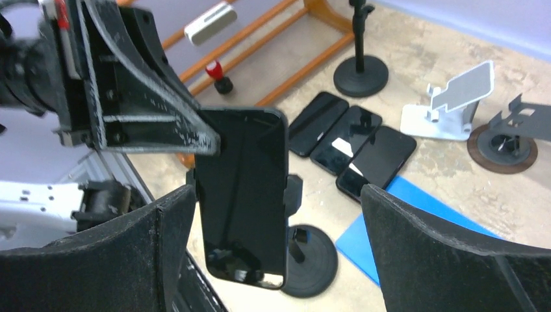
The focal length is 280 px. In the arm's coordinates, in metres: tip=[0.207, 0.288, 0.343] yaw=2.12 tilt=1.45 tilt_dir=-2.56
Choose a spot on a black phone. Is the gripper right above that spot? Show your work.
Black phone: pixel (240, 175)
Where the gripper would land: (339, 282)
Error right in the image: about -0.037 m
Error up in the image: about 0.031 m
Image right, in the arm's axes = (cos(yaw), sin(yaw)) = (cos(2.12), sin(2.12)) = (-0.522, 0.853)
Image up, in the arm's axes = (-sin(yaw), cos(yaw)) = (-0.853, -0.522)
Move = error right * image right + error up * image up = -0.037 * (-0.522, 0.853) + 0.031 * (-0.853, -0.522) = (-0.007, -0.048) m
Goal = tip + move = (0.207, 0.288) + (-0.007, -0.048) = (0.200, 0.240) m
Distance to move = sqrt((-0.007)^2 + (-0.048)^2) = 0.049 m
Lined up (within 0.02 m)? 0.049 >= 0.02, so no
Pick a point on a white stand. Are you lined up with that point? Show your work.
White stand: pixel (465, 89)
Where the gripper would land: (339, 282)
Error right in the image: about 0.222 m
Error up in the image: about 0.239 m
Image right, in the arm's axes = (cos(yaw), sin(yaw)) = (cos(2.12), sin(2.12)) = (-0.522, 0.853)
Image up, in the arm's axes = (-sin(yaw), cos(yaw)) = (-0.853, -0.522)
Move = error right * image right + error up * image up = 0.222 * (-0.522, 0.853) + 0.239 * (-0.853, -0.522) = (-0.320, 0.065) m
Goal = tip + move = (0.207, 0.288) + (-0.320, 0.065) = (-0.113, 0.353) m
Distance to move = sqrt((-0.320)^2 + 0.065^2) = 0.327 m
Lined up (within 0.02 m)? 0.327 >= 0.02, so no
